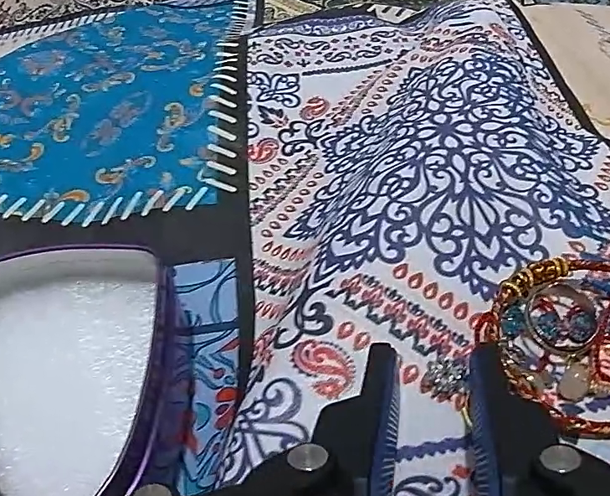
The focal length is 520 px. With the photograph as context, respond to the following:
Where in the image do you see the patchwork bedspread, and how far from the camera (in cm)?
[435, 152], 17.3 cm

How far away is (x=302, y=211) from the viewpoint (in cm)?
21.1

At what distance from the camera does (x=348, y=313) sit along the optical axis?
13.9cm

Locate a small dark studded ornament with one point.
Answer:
(448, 380)

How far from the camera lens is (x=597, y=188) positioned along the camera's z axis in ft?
0.554

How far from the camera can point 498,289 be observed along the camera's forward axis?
14.0cm

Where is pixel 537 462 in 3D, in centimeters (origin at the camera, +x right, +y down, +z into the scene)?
(3.6, 3.5, 7.2)

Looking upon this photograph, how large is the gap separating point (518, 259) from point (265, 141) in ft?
0.458

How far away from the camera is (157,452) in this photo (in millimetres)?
133

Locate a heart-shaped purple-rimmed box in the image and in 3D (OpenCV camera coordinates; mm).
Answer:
(58, 362), at (-79, 35, 146)

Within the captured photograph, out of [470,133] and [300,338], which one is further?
[470,133]

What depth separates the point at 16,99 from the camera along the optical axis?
0.255m

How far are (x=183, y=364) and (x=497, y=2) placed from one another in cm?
25.8

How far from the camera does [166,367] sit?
143mm

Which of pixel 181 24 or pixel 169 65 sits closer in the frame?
pixel 169 65

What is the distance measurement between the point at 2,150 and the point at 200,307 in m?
0.144

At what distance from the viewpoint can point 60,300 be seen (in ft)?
0.523

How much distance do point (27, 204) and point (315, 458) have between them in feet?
0.643

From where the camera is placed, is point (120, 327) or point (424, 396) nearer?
point (424, 396)

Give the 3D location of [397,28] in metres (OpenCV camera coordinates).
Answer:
(0.052, -0.134, 0.290)
